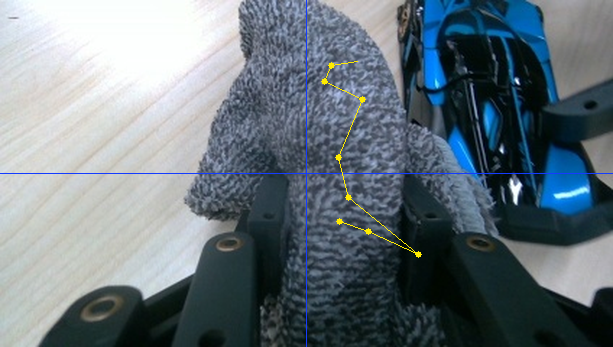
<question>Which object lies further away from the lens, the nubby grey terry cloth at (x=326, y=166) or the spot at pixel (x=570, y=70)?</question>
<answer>spot at pixel (x=570, y=70)</answer>
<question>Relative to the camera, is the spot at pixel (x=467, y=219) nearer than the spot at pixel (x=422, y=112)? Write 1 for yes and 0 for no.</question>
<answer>1</answer>
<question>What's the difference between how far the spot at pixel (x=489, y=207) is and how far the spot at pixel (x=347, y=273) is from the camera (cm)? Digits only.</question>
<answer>3.7</answer>
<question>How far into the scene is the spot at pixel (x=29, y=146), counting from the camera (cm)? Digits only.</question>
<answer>14.0</answer>
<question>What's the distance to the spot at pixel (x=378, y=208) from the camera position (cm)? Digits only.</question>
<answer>6.5</answer>
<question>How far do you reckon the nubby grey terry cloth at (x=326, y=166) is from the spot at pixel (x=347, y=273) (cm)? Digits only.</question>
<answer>2.3</answer>
